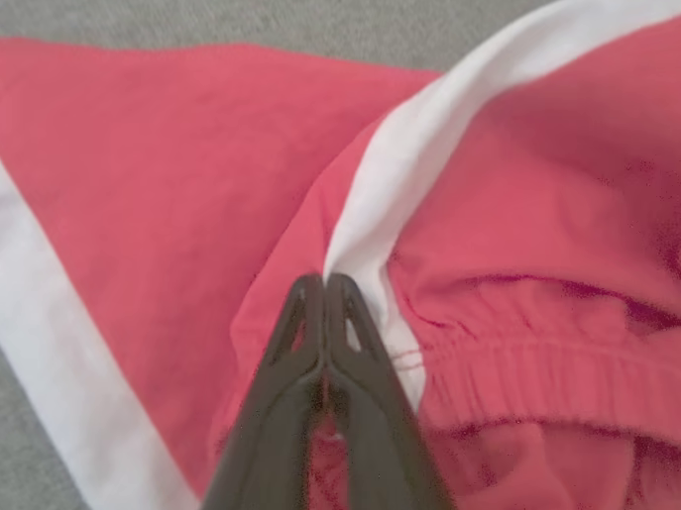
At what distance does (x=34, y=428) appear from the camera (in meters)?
0.102

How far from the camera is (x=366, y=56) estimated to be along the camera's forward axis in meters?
0.144

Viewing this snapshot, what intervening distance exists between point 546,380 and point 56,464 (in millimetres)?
103

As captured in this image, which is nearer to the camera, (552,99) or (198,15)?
(552,99)

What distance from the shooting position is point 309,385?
0.076m

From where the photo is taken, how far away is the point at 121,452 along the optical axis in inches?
3.87

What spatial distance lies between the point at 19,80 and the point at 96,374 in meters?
0.067

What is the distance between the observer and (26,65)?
104 mm

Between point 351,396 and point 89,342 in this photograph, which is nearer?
point 351,396

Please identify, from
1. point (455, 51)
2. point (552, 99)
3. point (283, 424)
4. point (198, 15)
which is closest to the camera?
point (283, 424)

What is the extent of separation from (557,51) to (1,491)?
149mm

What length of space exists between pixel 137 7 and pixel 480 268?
0.115 m

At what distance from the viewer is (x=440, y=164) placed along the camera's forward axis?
105 mm

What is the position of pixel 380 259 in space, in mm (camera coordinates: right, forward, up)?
(9, 105, -1)

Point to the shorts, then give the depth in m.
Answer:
[580, 197], 0.107 m

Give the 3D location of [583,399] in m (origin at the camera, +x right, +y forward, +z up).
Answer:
(0.045, 0.091, -0.027)

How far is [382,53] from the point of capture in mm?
146

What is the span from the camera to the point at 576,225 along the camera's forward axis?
0.108m
